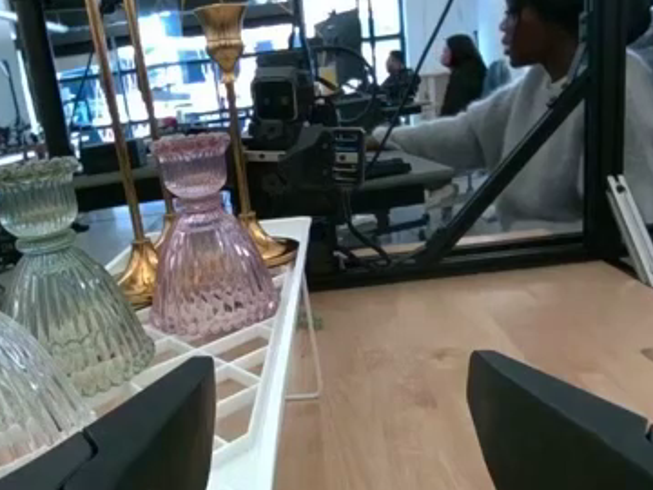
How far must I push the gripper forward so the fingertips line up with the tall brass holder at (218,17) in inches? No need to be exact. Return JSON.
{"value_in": 11}
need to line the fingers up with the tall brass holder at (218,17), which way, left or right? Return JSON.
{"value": "left"}
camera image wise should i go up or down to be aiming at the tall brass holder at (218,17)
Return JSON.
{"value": "up"}
